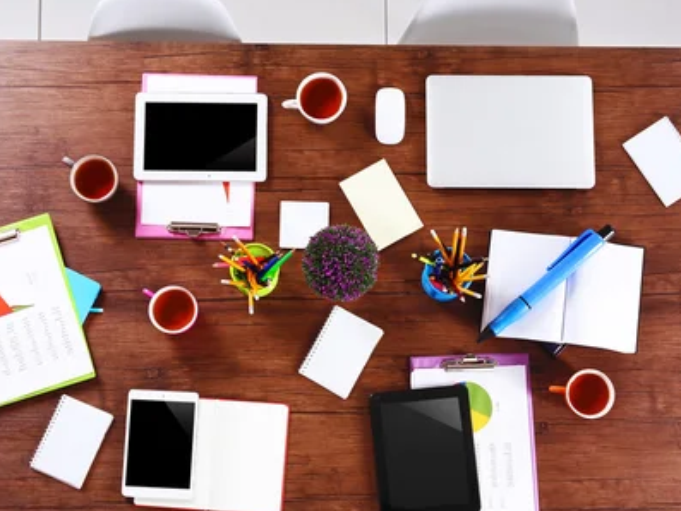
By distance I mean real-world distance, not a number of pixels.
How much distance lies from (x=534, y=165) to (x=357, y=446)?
0.66 metres

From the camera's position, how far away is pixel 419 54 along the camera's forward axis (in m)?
1.52

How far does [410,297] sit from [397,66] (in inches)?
18.8

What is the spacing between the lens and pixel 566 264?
52.9 inches

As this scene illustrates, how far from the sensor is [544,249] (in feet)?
4.72

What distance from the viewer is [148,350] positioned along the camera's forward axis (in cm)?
141

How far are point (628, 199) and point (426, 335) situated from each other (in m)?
0.49

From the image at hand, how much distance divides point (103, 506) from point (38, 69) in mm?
880

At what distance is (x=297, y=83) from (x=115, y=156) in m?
0.40

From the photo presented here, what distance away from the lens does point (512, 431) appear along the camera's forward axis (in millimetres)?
1378

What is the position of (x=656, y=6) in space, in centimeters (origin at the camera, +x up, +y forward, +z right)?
(80, 238, 101)

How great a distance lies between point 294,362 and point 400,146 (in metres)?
0.48

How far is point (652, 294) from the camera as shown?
4.71ft

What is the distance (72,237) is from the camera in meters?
1.45

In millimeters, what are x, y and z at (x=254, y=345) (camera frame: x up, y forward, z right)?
(-175, 1413, -167)

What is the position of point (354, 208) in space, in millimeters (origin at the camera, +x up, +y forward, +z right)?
(93, 1459, 27)

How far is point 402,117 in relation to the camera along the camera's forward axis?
4.83 ft

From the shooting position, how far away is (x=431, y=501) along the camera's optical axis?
1.34 metres
